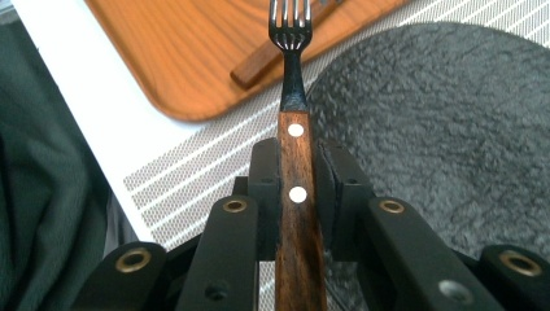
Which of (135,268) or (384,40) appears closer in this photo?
(135,268)

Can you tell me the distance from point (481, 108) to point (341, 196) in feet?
0.526

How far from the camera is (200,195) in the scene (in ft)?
0.556

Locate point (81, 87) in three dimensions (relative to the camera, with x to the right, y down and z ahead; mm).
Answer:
(-130, -46, 188)

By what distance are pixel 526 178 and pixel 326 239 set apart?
158mm

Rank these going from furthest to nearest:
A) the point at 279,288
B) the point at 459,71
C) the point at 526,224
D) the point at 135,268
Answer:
the point at 459,71, the point at 526,224, the point at 279,288, the point at 135,268

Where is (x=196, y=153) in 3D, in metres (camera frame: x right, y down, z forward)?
(-0.049, -0.001, 0.178)

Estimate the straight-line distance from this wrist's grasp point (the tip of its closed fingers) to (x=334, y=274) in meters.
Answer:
0.059

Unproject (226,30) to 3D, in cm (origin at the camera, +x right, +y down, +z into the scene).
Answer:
(-3.5, -9.2, 20.6)

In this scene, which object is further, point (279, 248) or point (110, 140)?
point (110, 140)

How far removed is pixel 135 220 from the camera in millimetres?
164

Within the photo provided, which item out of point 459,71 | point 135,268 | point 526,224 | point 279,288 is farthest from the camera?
point 459,71

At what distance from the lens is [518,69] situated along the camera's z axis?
0.181 metres

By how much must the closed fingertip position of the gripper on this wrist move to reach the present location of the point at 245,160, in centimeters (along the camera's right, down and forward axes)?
(-2.7, -0.4, 6.5)

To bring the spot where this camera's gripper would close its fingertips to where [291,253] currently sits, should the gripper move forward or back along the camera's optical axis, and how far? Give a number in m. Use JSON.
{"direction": "back", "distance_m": 0.027}

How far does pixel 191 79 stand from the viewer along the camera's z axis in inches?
7.55

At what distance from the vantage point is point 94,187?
254 mm

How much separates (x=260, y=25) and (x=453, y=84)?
139mm

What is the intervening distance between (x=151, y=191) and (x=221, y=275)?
135 millimetres

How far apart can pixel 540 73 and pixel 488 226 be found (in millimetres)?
107

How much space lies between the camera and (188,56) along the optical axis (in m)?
0.198

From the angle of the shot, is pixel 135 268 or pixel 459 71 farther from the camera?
pixel 459 71

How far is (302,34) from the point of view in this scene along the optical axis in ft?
0.476

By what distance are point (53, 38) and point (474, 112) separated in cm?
29.1

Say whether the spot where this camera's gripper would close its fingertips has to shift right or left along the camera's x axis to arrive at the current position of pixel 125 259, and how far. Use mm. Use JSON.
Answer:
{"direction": "left", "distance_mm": 40}

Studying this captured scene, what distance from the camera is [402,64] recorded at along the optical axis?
183 millimetres

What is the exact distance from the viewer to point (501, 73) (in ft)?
0.596
